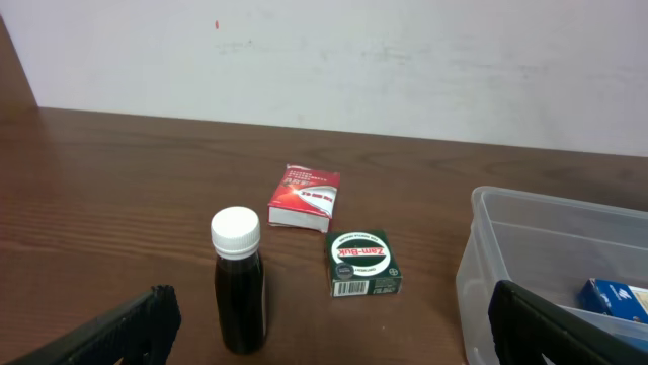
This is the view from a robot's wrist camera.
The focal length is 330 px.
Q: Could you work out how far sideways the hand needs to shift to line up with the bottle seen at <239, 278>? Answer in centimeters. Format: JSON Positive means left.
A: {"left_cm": 5.5}
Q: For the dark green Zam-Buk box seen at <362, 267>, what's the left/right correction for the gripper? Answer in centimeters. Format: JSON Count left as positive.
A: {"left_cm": -3.3}
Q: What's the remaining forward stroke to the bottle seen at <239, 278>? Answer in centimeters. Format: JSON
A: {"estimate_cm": 8.9}
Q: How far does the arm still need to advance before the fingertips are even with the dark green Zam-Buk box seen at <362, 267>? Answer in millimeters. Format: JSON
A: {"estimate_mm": 162}
